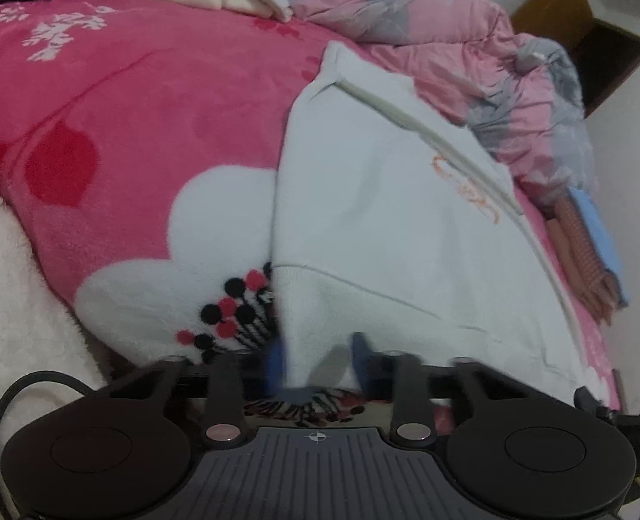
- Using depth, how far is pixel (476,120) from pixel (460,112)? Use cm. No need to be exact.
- about 4 centimeters
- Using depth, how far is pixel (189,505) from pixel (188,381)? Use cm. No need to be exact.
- about 5 centimeters
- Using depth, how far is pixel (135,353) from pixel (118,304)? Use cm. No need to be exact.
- about 3 centimeters
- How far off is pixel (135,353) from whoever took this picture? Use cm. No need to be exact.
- about 15 centimeters
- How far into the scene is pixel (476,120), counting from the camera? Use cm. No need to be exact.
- about 61 centimeters
